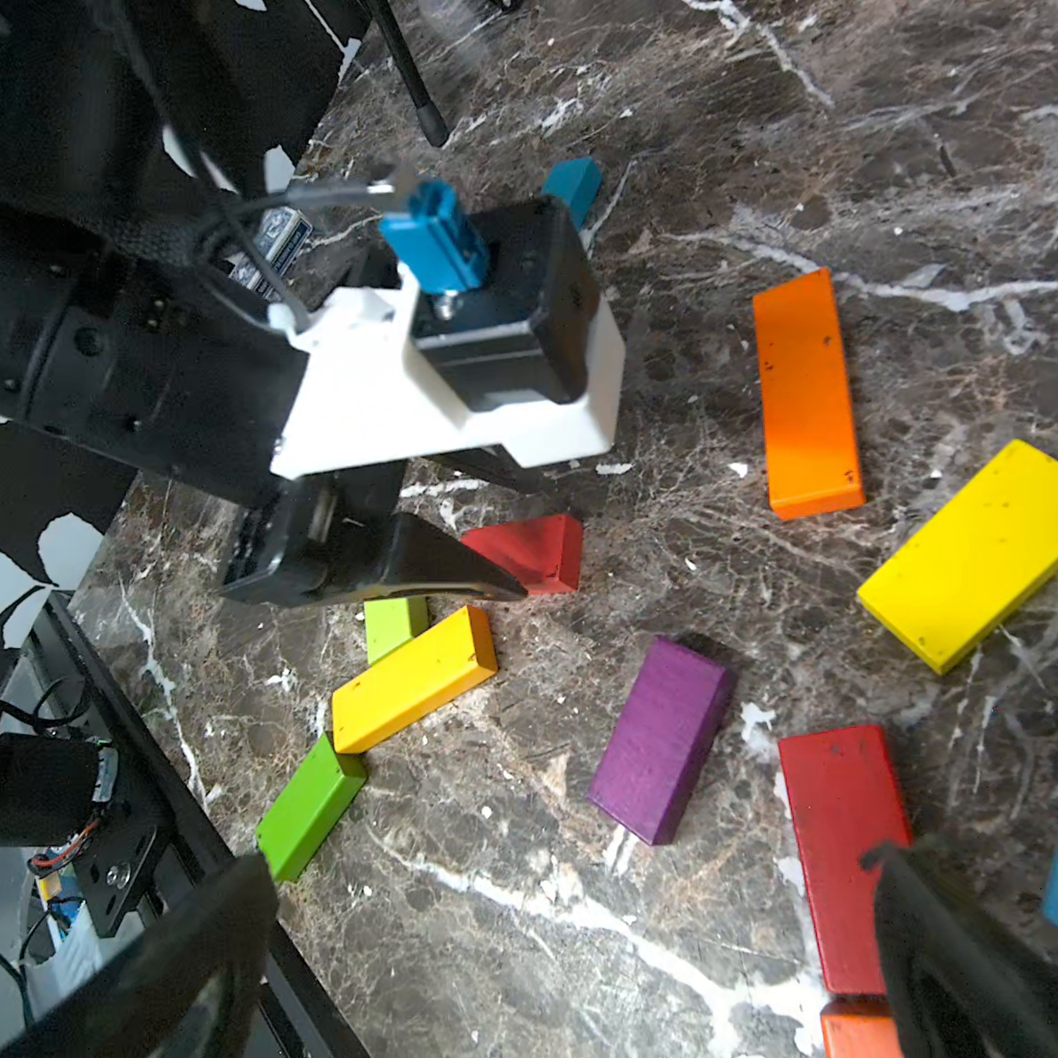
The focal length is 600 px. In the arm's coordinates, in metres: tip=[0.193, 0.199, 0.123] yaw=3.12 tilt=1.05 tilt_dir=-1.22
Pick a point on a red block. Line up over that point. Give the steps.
Red block: pixel (839, 777)
Spot straight below the gripper: (768, 880)
Gap right in the image ≈ 0.028 m
Gap up in the image ≈ 0.024 m
Image right, in the arm's axes = (cos(yaw), sin(yaw)) = (cos(3.12), sin(3.12)) = (-1.000, 0.022)
Image up, in the arm's axes = (-sin(yaw), cos(yaw)) = (-0.022, -1.000)
Move = gap right · image right + gap up · image up = 0.028 · (-1.000, 0.022) + 0.024 · (-0.022, -1.000) = (-0.029, -0.023) m
New position = tip + move = (0.193, 0.199) + (-0.029, -0.023) = (0.164, 0.176) m
Distance to move = √((-0.029)² + (-0.023)²) = 0.037 m
Lined up to begin with (within 0.02 m)? 0.037 ≥ 0.02, so no
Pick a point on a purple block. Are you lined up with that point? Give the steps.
Purple block: pixel (679, 698)
Spot straight below the gripper: (768, 880)
Gap right in the image ≈ -0.017 m
Gap up in the image ≈ 0.050 m
Image right, in the arm's axes = (cos(yaw), sin(yaw)) = (cos(3.12), sin(3.12)) = (-1.000, 0.022)
Image up, in the arm's axes = (-sin(yaw), cos(yaw)) = (-0.022, -1.000)
Move = gap right · image right + gap up · image up = -0.017 · (-1.000, 0.022) + 0.050 · (-0.022, -1.000) = (0.016, -0.050) m
New position = tip + move = (0.193, 0.199) + (0.016, -0.050) = (0.209, 0.149) m
Distance to move = √(0.016² + (-0.050)²) = 0.052 m
Lined up (within 0.02 m)? 0.052 ≥ 0.02, so no
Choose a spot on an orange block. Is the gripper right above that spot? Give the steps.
Orange block: pixel (803, 373)
Spot straight below the gripper: (768, 880)
Gap right in the image ≈ 0.042 m
Gap up in the image ≈ 0.152 m
Image right, in the arm's axes = (cos(yaw), sin(yaw)) = (cos(3.12), sin(3.12)) = (-1.000, 0.022)
Image up, in the arm's axes = (-sin(yaw), cos(yaw)) = (-0.022, -1.000)
Move = gap right · image right + gap up · image up = 0.042 · (-1.000, 0.022) + 0.152 · (-0.022, -1.000) = (-0.045, -0.151) m
New position = tip + move = (0.193, 0.199) + (-0.045, -0.151) = (0.148, 0.048) m
Distance to move = √((-0.045)² + (-0.151)²) = 0.158 m
Lined up (within 0.02 m)? 0.158 ≥ 0.02, so no
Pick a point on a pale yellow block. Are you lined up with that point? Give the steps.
Pale yellow block: pixel (1023, 517)
Spot straight below the gripper: (768, 880)
Gap right in the image ≈ 0.088 m
Gap up in the image ≈ 0.083 m
Image right, in the arm's axes = (cos(yaw), sin(yaw)) = (cos(3.12), sin(3.12)) = (-1.000, 0.022)
Image up, in the arm's axes = (-sin(yaw), cos(yaw)) = (-0.022, -1.000)
Move = gap right · image right + gap up · image up = 0.088 · (-1.000, 0.022) + 0.083 · (-0.022, -1.000) = (-0.090, -0.081) m
New position = tip + move = (0.193, 0.199) + (-0.090, -0.081) = (0.103, 0.118) m
Distance to move = √((-0.090)² + (-0.081)²) = 0.121 m
Lined up (within 0.02 m)? 0.121 ≥ 0.02, so no
